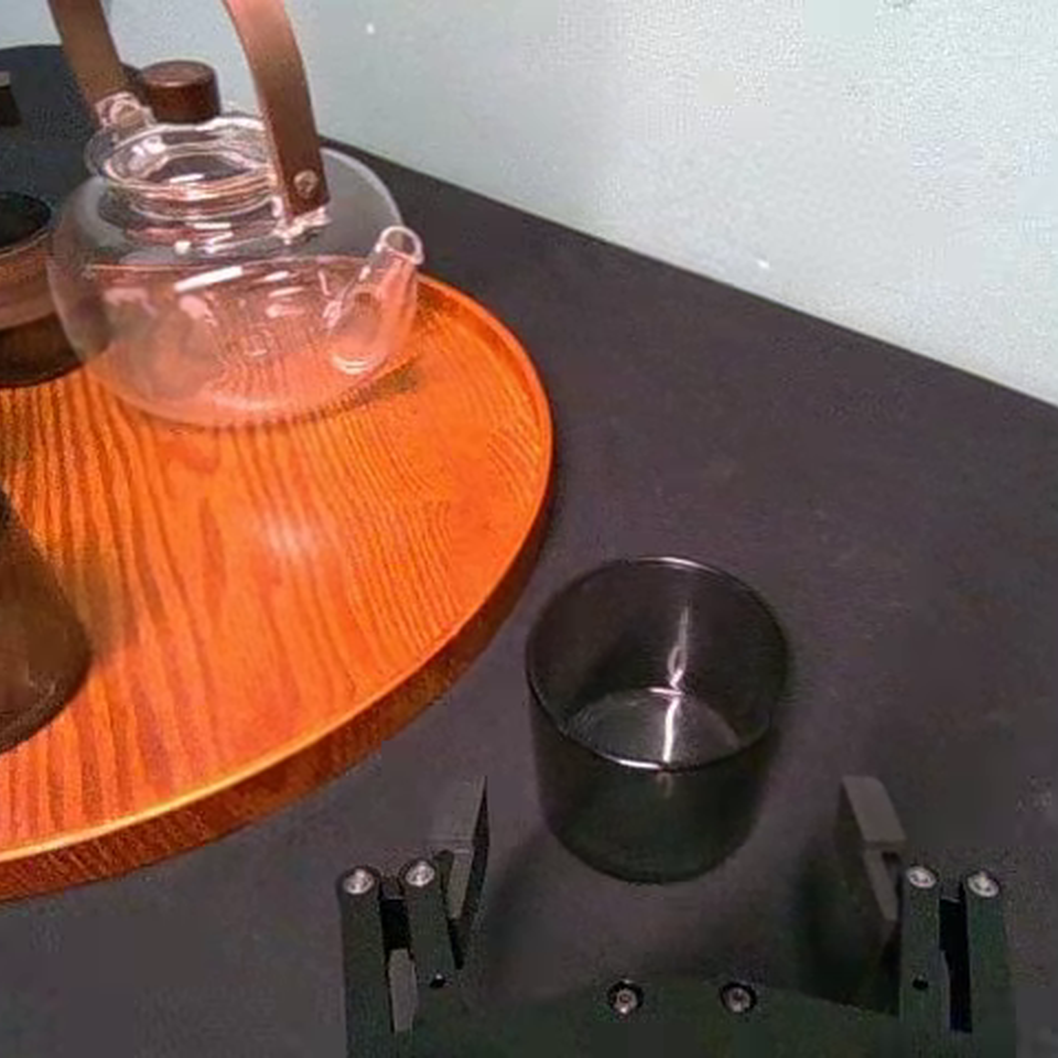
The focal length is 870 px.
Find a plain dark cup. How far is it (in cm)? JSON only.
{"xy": [655, 660], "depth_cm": 26.2}
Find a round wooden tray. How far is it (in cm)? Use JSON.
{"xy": [283, 589], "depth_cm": 29.5}
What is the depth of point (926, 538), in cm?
32.8
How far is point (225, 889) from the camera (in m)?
0.22
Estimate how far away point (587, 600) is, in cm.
23.7
